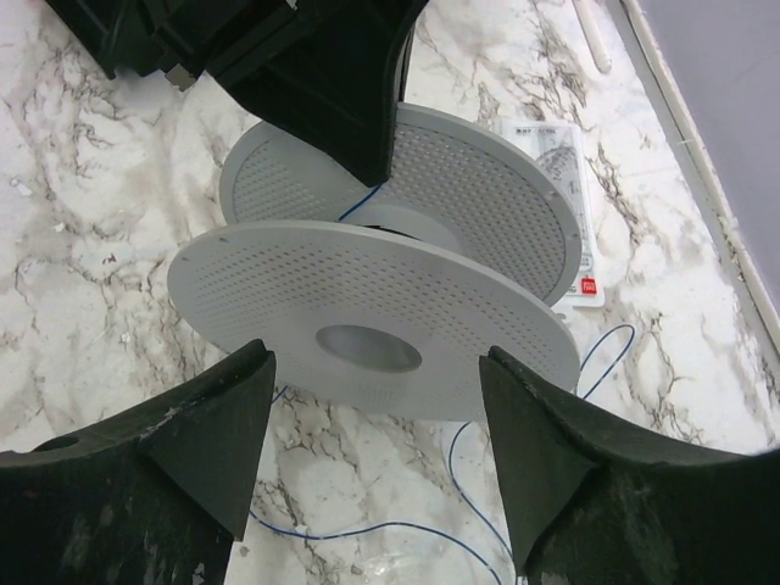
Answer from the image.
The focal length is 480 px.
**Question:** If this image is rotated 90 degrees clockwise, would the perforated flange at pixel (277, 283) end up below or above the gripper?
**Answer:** Above.

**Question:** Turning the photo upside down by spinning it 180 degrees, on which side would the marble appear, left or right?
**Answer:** Right.

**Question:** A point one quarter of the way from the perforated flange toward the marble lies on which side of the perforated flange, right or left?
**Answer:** Left.

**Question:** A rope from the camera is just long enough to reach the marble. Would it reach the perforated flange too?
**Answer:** Yes.

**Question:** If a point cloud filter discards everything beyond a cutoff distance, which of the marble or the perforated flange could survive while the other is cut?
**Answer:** The perforated flange.

